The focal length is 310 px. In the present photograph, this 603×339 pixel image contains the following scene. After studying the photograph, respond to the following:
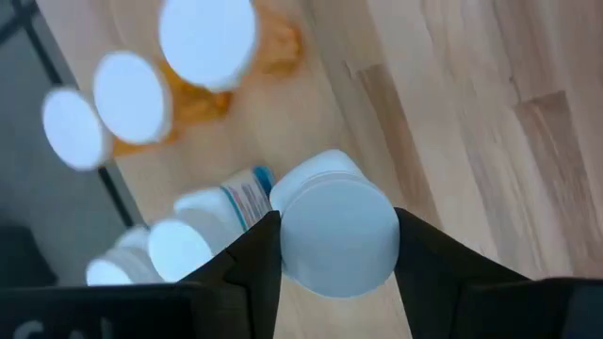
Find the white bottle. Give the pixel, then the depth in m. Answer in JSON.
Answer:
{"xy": [334, 231], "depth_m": 0.093}

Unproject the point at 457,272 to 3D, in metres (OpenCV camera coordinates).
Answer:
(0.032, 0.021, 0.064)

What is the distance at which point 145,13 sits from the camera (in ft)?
0.700

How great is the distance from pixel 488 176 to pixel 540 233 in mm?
76

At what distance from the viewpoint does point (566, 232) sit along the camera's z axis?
0.291 meters

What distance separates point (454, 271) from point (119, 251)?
180 mm

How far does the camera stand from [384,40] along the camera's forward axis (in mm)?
301

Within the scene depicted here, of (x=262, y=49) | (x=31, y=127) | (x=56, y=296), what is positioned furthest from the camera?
(x=31, y=127)

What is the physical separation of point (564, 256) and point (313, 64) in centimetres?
31.3

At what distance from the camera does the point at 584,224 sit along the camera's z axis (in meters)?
0.285

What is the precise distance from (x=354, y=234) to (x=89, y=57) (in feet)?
0.873

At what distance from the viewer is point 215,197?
0.161m

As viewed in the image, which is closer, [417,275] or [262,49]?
[417,275]

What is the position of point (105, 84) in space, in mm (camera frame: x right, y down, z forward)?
(-103, -46, 156)

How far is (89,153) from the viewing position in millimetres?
173

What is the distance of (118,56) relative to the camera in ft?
0.491

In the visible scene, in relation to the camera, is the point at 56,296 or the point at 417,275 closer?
the point at 56,296

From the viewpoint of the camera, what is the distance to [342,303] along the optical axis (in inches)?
8.69
